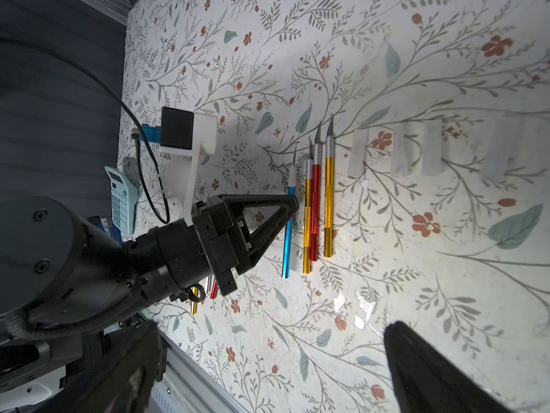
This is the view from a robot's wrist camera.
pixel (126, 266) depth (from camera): 17.4 cm.
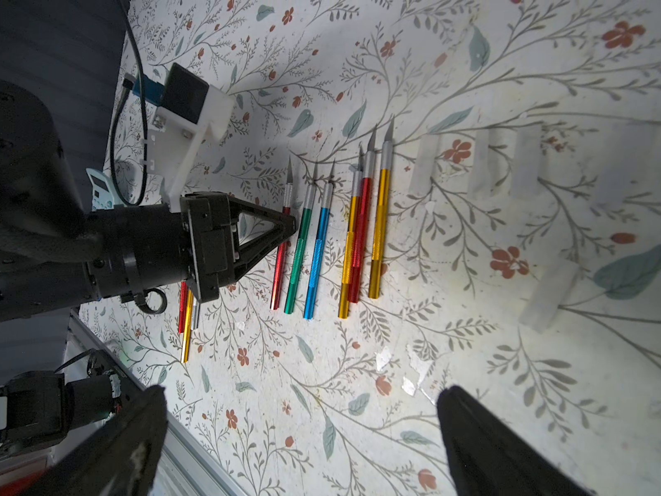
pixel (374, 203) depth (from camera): 22.6 cm.
